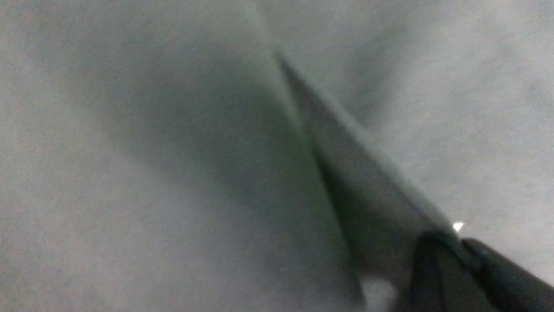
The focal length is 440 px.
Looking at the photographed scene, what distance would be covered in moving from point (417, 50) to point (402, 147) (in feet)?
0.091

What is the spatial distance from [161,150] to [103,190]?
0.068 ft

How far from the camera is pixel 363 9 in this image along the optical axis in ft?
0.403

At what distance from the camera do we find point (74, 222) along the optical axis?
131mm

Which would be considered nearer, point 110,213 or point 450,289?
point 450,289

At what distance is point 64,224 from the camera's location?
0.428ft

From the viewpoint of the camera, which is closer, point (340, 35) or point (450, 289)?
point (450, 289)

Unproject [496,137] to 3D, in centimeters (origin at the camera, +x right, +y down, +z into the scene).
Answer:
(6.5, -0.5, 13.1)

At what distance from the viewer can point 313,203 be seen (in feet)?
0.423

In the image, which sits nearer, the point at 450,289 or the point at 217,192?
the point at 450,289

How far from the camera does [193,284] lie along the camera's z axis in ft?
0.437

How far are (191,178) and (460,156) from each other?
3.13 inches

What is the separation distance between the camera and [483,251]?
9.9cm

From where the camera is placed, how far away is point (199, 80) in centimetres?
12.5

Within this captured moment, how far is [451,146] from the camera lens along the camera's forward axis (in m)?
0.130

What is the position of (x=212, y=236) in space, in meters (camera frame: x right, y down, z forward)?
(-0.019, 0.024, 0.131)

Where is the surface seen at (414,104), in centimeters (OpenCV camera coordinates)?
(3.9, -1.5, 12.7)

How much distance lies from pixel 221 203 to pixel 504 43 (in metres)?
0.092

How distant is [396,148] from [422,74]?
0.022 metres

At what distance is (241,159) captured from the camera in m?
0.128

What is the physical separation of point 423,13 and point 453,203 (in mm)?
57
